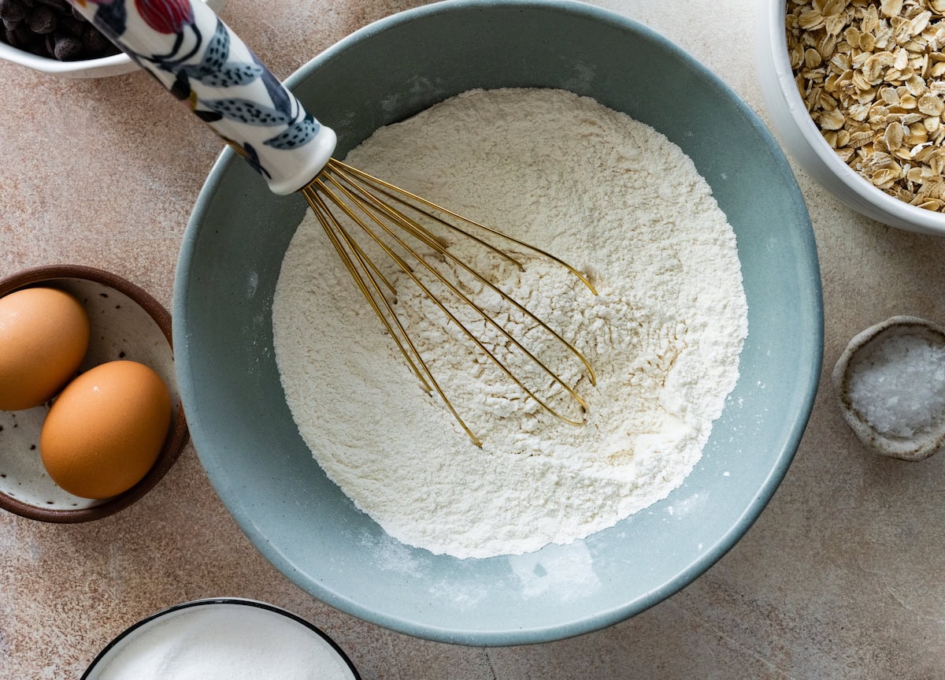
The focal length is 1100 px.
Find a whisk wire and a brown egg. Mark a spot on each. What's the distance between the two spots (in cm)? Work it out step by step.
Whisk wire: pixel (396, 227), depth ≈ 42.6 cm
Brown egg: pixel (105, 429), depth ≈ 40.4 cm
Offset across the image ≈ 13.0 cm
Depth offset = 42.6 - 40.4 = 2.2 cm
Distance = sqrt(offset across the image^2 + depth offset^2) = sqrt(13.0^2 + 2.2^2) = 13.2 cm
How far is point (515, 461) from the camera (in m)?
0.412
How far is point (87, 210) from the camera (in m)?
0.448
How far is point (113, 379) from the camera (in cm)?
41.4
